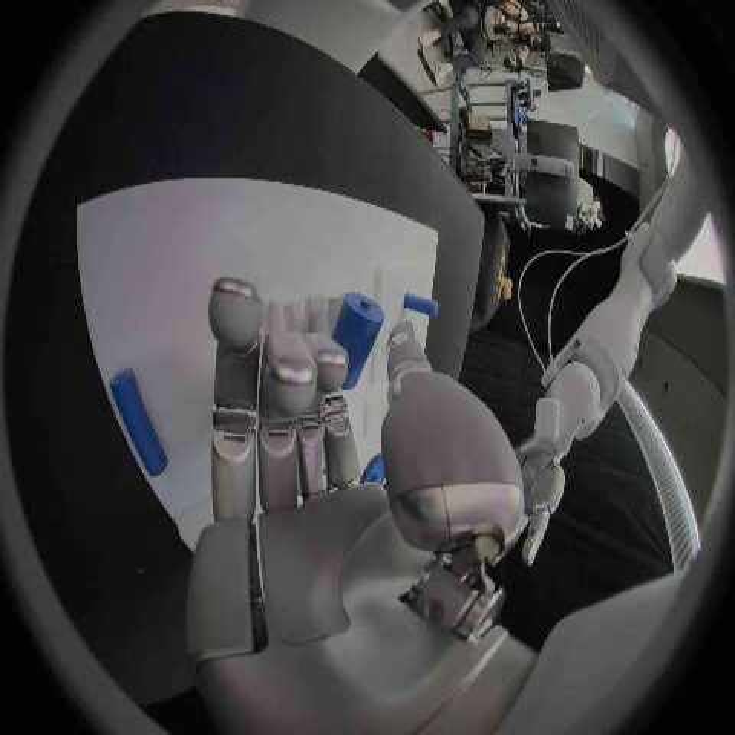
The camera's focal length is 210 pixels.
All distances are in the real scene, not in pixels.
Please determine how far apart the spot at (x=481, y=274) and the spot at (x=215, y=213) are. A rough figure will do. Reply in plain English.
The direct distance between the spot at (x=481, y=274) and the spot at (x=215, y=213) works out to 1573 mm.
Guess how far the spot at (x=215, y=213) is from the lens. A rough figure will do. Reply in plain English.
Along the camera's viewing axis, the spot at (x=215, y=213) is 84 mm out.
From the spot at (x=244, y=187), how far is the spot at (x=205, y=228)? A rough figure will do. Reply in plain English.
The spot at (x=244, y=187) and the spot at (x=205, y=228) sit about 30 mm from each other.
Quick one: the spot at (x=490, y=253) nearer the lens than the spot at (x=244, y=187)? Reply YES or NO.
NO
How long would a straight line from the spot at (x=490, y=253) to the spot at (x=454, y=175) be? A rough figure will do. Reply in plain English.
The estimated distance from the spot at (x=454, y=175) to the spot at (x=490, y=253) is 1227 mm.
